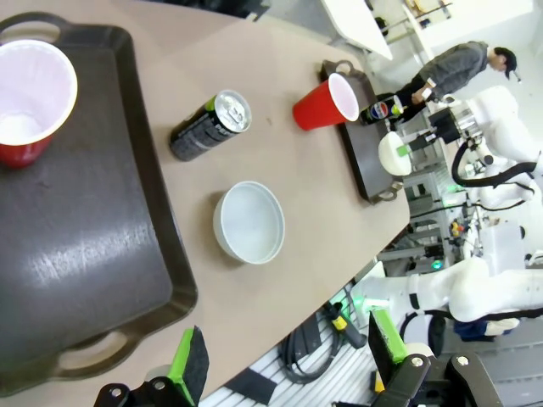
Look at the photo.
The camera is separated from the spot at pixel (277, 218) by 18.6 inches.
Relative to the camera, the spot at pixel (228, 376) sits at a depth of 15.8 inches.
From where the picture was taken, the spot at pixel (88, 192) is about 12.4 inches away.
